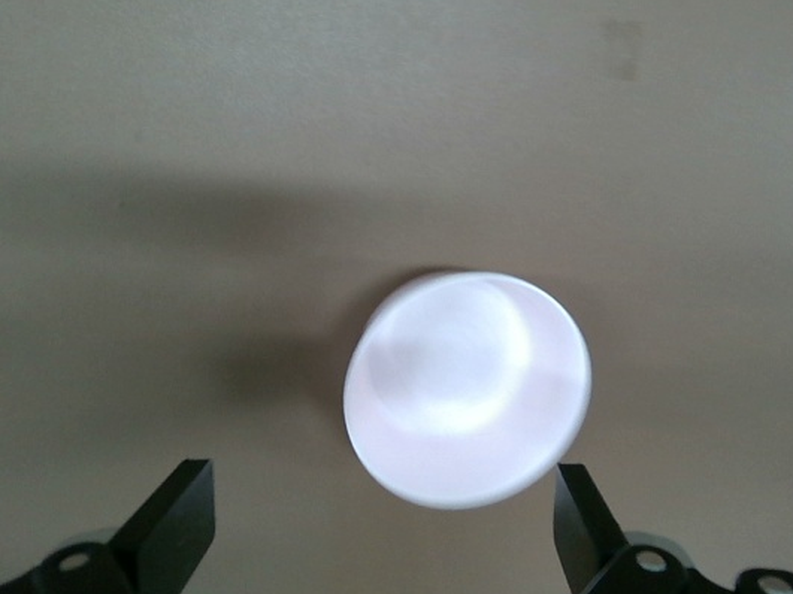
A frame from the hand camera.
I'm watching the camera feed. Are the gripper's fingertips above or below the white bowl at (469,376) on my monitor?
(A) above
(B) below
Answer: B
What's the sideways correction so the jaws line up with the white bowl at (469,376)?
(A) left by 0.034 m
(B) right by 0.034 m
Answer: B
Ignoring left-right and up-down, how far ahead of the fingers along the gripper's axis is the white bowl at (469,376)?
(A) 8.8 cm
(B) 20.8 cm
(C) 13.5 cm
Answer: C
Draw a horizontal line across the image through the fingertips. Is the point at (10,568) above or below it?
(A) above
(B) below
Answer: B
